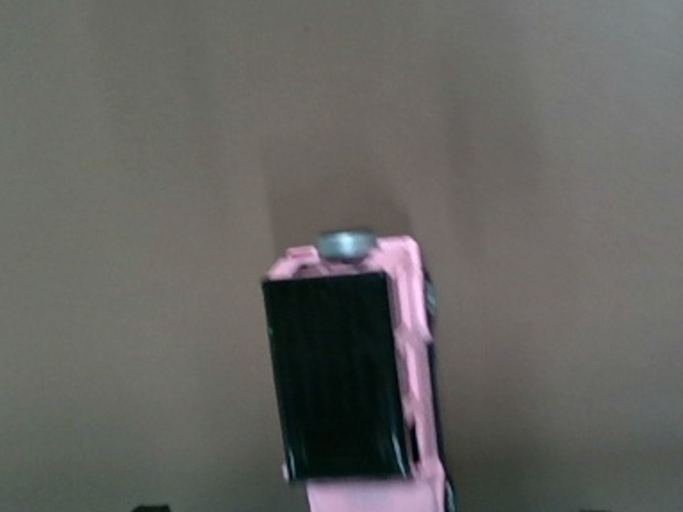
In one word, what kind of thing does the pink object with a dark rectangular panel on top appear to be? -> Toy
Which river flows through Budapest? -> The Danube
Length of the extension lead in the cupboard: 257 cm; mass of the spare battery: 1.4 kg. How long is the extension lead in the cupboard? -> The extension lead in the cupboard is 257 cm long.
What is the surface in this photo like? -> It is a plain, dull brownish-grey surface with faint shadows on it.
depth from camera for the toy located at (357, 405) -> 8.7 in
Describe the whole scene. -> A pink item with a glossy black rectangle on top lies near the bottom centre of the view, with a grey rounded piece at its far end. The brownish-grey surface around it is mostly bare. The picture is slightly blurry and dimly lit.
